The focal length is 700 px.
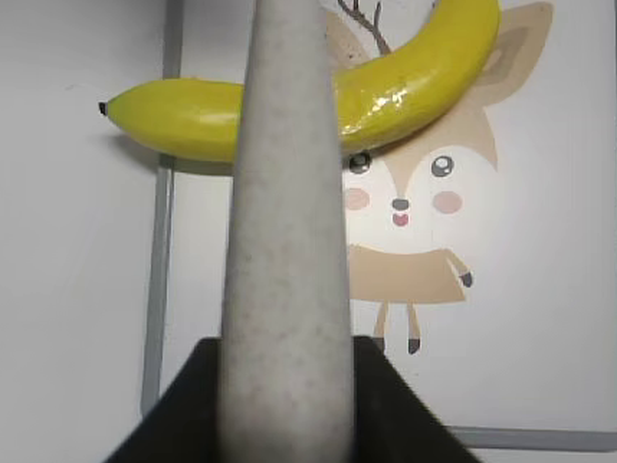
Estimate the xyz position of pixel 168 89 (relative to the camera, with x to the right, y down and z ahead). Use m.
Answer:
(-0.059, -0.060, 0.300)

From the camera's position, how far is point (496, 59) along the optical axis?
0.337m

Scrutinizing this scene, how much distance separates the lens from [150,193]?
330 millimetres

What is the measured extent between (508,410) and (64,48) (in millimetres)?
266

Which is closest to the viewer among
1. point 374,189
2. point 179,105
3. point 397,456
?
point 397,456

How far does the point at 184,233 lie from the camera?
0.323m

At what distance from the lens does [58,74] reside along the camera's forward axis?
33.8cm

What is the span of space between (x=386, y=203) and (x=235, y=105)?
0.270 ft

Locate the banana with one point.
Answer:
[407,68]

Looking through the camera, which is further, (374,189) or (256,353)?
(374,189)

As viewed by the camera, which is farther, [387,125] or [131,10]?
[131,10]

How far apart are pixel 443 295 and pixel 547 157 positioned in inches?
3.18

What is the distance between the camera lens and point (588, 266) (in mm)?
324

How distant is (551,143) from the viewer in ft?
1.089

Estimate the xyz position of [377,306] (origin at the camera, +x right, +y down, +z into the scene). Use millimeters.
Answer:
(31, 34, 319)

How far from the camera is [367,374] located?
10.4cm

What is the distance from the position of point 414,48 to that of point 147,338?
0.570 feet

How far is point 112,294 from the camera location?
32.3cm

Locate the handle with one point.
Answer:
[291, 219]
